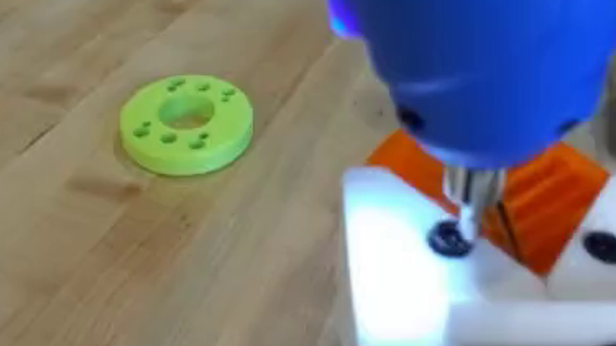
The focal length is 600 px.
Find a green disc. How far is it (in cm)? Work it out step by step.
Position in the image: (186, 118)
Edges: (120, 125), (252, 125)
Apparent size = 252 - 120 = 132 px
Physical size ≈ 8.5 cm
Depth = focal length · physical size / apparent size = 600 · 8.5 / 132 = 38.6 cm
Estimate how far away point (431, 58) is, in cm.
8.1
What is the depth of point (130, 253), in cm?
33.4
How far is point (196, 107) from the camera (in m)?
0.421
